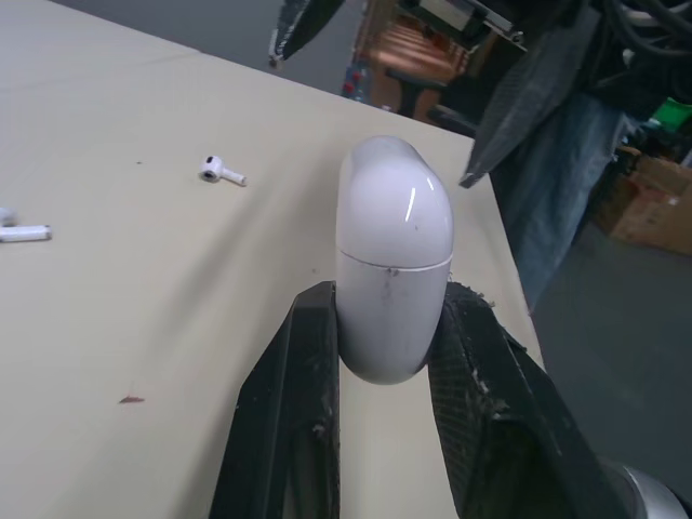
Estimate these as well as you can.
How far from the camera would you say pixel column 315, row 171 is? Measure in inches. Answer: About 13.2 inches.
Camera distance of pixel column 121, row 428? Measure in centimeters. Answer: About 13.0 centimeters.
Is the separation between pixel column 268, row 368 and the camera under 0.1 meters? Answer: Yes.
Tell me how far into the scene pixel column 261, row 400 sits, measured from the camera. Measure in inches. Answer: About 2.5 inches.
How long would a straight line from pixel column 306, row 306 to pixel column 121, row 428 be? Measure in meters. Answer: About 0.094 meters.
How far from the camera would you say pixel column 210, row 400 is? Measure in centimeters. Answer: About 14.6 centimeters.
